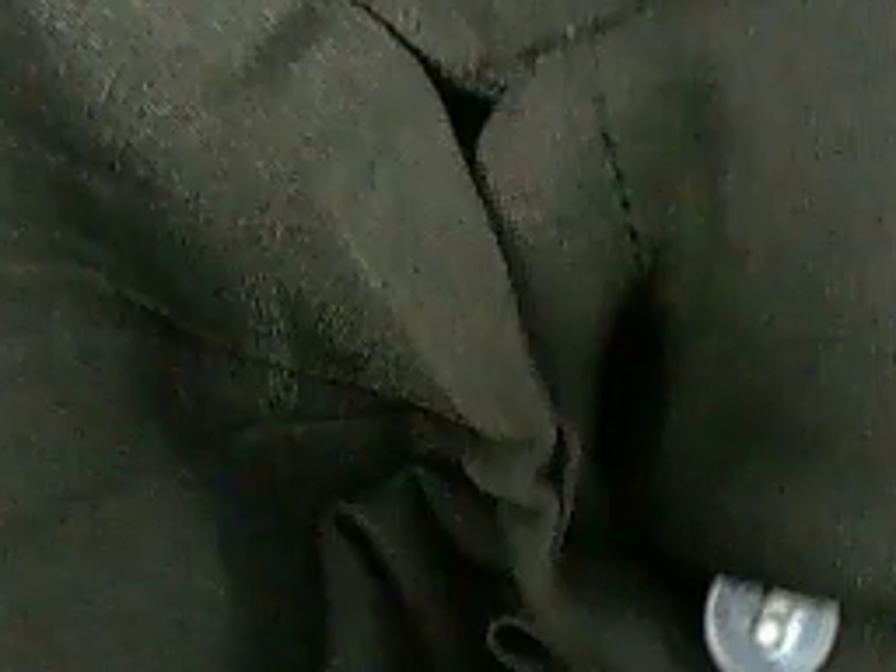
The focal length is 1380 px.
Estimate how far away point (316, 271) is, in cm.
10.8
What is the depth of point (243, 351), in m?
0.120
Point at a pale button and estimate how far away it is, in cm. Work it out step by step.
Position in the image: (771, 631)
Endpoints: (706, 626), (828, 655)
Size in pixels = √((828 − 706)² + (655 − 626)²) = 125 px
Physical size ≈ 1.0 cm
Depth = focal length × physical size ÷ size in pixels = 1380 × 1.0 ÷ 125 = 11.0 cm
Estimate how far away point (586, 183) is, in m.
0.105
